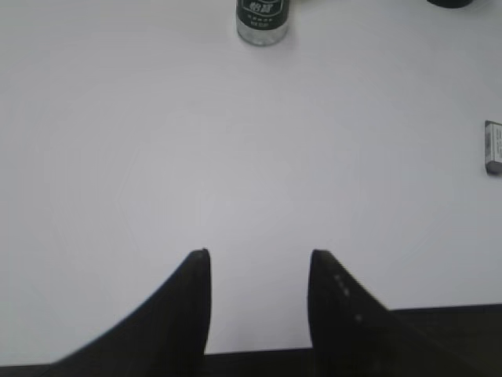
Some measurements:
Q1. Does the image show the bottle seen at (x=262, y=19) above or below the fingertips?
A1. Above

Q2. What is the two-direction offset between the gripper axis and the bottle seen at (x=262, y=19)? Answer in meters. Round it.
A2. 0.01 m to the right, 0.08 m up

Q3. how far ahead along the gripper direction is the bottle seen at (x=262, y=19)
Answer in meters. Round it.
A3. About 0.33 m

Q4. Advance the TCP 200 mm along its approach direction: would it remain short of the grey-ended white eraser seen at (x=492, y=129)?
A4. Yes

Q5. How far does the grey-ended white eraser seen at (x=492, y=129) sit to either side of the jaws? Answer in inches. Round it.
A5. 9 in to the right

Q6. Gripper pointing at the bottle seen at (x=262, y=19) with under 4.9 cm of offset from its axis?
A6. No

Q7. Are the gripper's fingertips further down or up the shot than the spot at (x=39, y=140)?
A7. Down

